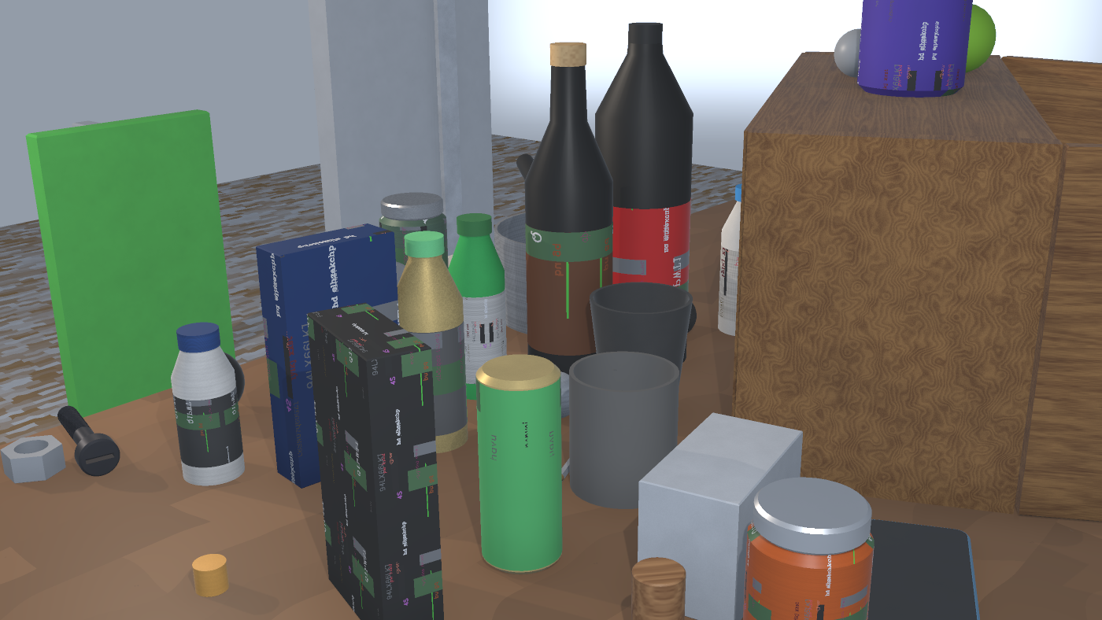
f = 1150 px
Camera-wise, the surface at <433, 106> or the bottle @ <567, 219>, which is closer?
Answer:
The bottle @ <567, 219> is closest.
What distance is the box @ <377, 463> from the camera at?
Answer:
Its depth is about 62 centimeters.
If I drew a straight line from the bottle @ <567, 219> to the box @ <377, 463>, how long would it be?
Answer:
Best guess: 39 centimeters.
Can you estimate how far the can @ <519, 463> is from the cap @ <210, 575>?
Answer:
approx 20 centimeters
